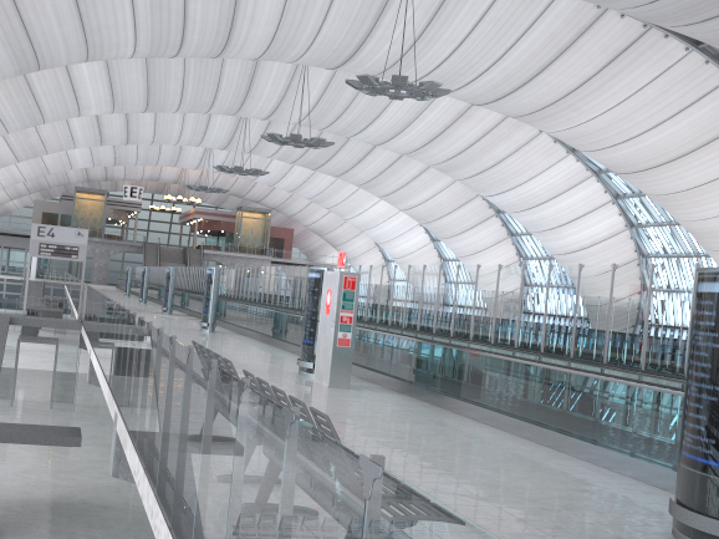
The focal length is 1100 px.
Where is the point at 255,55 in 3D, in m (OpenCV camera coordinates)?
(-4.68, -9.63, 49.83)

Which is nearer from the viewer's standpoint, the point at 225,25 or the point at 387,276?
the point at 387,276

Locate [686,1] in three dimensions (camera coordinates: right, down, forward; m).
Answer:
(10.05, -8.23, 34.08)

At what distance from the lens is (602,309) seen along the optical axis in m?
14.7

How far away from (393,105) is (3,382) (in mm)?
27738

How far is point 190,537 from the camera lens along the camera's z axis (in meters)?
5.52

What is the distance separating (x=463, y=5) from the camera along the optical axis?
4468 cm

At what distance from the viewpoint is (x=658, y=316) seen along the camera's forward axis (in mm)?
13281

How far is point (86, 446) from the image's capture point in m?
40.3

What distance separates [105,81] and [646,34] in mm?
30134

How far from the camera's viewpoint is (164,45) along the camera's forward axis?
47.1m

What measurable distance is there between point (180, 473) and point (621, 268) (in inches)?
367

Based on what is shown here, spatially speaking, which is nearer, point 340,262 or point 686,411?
point 686,411

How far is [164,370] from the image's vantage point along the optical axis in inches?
297

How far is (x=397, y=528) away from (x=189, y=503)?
3465 mm

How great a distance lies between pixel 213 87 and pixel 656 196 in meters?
25.3

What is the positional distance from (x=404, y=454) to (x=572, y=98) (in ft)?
136

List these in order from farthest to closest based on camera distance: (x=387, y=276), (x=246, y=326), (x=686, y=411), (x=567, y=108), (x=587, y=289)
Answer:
(x=567, y=108)
(x=246, y=326)
(x=387, y=276)
(x=587, y=289)
(x=686, y=411)

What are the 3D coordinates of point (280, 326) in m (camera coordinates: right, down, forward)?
(-1.98, 1.43, 27.56)

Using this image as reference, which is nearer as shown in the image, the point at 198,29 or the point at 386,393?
the point at 386,393

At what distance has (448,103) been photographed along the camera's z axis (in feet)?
210

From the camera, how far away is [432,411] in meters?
14.9

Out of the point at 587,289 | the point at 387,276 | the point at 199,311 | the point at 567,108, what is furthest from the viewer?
the point at 567,108
